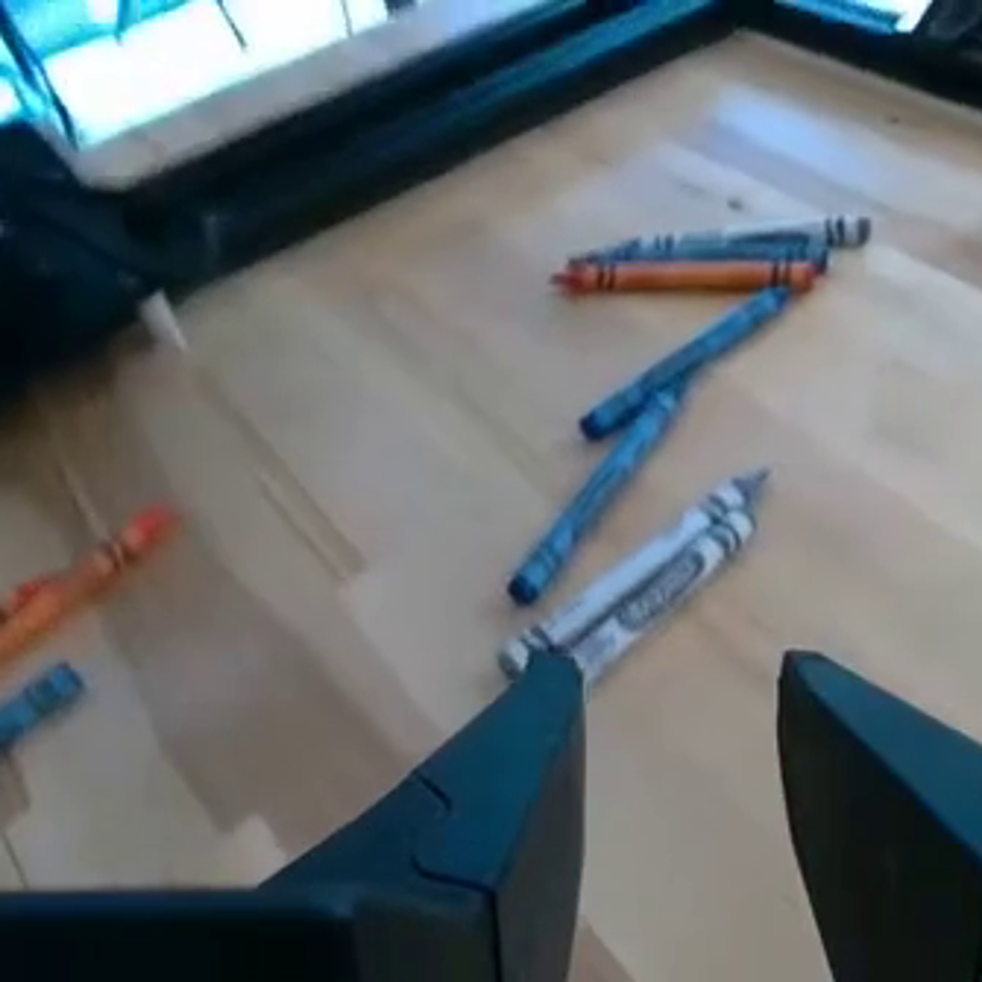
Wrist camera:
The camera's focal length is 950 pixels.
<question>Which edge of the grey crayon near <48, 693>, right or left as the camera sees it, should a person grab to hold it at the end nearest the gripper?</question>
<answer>right</answer>
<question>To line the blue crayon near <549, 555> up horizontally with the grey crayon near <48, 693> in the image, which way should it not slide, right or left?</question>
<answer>right</answer>
